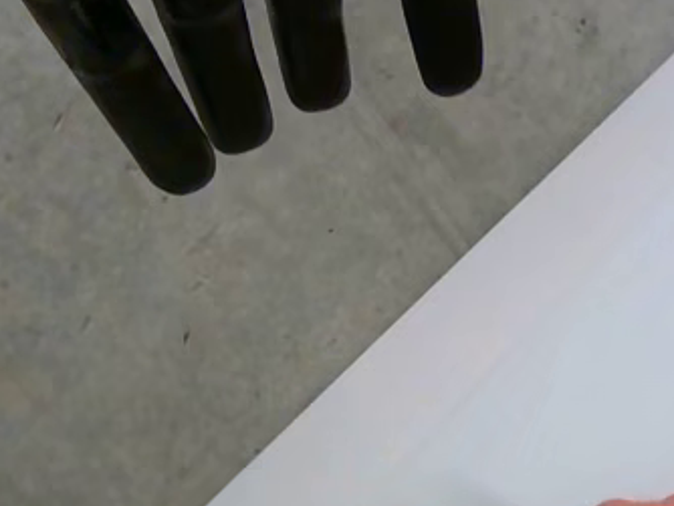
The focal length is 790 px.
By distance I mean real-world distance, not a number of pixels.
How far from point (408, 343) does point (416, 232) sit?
4.29 inches

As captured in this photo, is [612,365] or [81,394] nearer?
[612,365]

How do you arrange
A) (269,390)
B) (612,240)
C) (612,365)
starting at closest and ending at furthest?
(612,365), (612,240), (269,390)

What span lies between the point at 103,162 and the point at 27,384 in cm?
15.3

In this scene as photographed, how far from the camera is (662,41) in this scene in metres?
0.705

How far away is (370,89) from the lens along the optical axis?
0.610m

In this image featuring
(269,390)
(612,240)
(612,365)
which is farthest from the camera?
(269,390)

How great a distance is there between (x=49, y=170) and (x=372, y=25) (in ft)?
0.825

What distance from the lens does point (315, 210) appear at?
597 millimetres

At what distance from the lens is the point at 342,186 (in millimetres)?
603

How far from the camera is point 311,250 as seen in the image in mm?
596

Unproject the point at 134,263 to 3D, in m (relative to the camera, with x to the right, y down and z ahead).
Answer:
(-0.134, 0.008, 0.555)

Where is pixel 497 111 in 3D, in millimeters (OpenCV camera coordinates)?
(132, -115, 647)

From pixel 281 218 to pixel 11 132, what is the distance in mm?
180

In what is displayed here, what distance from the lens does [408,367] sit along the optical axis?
520 millimetres

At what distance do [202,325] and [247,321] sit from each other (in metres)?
0.031

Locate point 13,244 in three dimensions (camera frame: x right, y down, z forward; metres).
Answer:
(-0.203, -0.004, 0.532)

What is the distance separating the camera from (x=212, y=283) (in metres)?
0.572

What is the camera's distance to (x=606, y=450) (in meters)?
0.319

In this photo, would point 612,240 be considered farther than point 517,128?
No

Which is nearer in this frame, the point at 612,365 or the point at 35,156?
the point at 612,365

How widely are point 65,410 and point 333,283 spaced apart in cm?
20.3

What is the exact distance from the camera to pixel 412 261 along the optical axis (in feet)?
2.044
